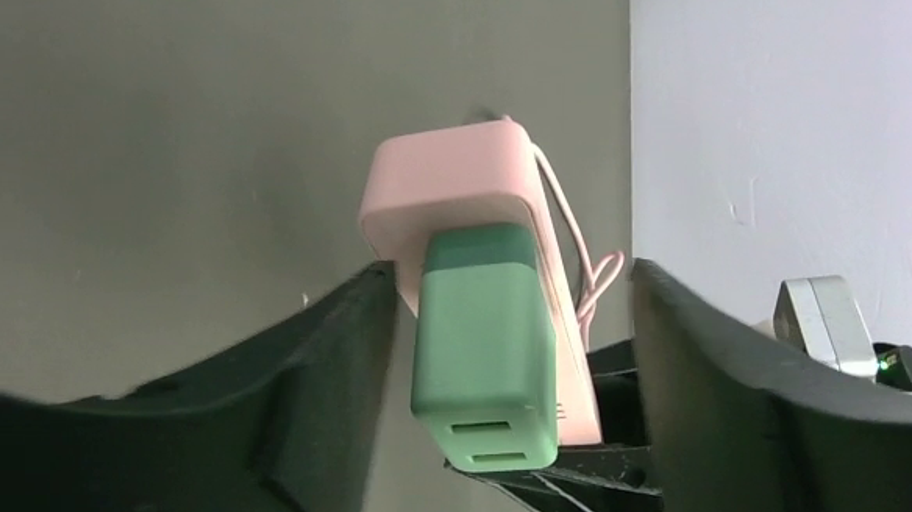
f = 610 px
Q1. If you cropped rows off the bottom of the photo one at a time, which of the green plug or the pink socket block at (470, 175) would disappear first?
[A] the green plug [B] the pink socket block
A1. [A]

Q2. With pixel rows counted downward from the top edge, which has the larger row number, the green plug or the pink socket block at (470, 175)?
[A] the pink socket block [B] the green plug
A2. [B]

